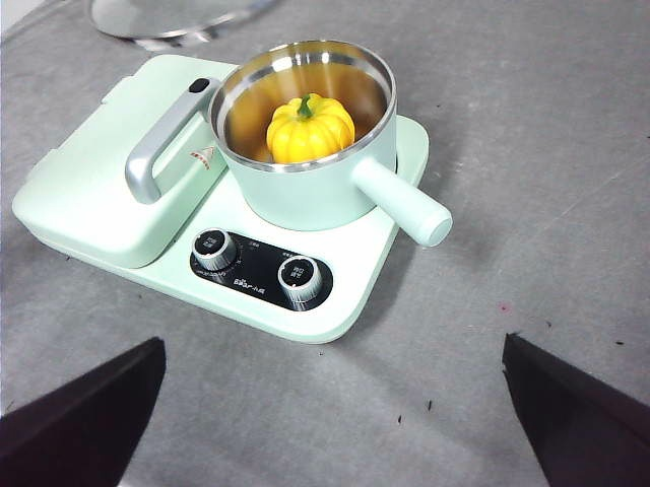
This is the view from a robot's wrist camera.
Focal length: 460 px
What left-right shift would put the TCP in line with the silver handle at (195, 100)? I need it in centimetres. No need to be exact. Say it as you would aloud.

Thirteen centimetres left.

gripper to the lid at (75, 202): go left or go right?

Left.

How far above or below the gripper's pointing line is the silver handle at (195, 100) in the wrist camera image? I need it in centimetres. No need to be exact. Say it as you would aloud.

Four centimetres up.

